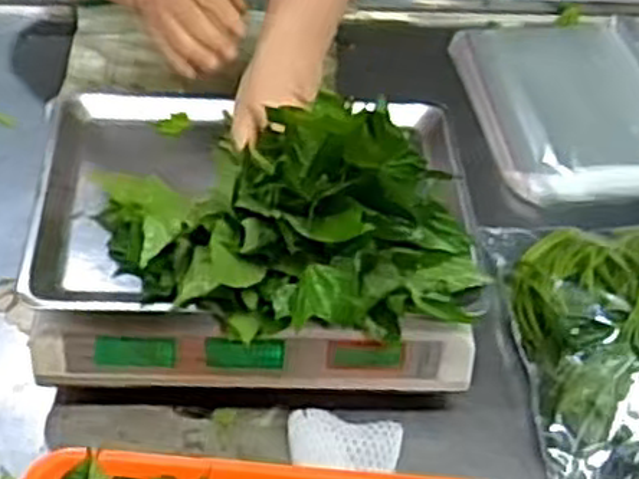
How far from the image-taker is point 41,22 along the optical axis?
1.046 meters

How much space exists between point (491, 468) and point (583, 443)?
0.075m

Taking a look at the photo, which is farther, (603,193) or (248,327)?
(603,193)

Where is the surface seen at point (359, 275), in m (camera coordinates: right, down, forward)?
(0.027, 0.025, 0.648)

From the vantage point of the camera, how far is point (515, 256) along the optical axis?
2.742 ft

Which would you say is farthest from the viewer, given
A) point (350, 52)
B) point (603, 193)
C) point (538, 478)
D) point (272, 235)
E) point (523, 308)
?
point (350, 52)

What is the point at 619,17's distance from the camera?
3.418ft

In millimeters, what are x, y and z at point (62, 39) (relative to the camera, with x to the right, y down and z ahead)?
(-271, -210, 1025)

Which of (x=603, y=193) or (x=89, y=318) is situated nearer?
(x=89, y=318)

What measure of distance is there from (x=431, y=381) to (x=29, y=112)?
50.5cm

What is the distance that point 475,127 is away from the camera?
0.950 metres

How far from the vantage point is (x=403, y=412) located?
782 mm

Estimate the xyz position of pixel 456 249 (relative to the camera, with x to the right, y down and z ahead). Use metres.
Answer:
(0.096, 0.007, 0.676)

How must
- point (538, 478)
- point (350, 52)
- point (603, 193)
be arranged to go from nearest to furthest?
1. point (538, 478)
2. point (603, 193)
3. point (350, 52)

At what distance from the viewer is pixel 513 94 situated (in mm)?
997

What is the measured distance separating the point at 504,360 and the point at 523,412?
5.5cm

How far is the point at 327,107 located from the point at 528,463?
305mm

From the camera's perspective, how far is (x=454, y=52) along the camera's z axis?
1035 millimetres

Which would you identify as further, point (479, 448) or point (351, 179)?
point (479, 448)

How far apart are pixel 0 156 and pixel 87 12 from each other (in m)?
0.197

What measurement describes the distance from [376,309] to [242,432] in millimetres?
154

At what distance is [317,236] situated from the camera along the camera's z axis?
2.076ft

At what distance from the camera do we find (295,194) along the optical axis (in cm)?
66.9
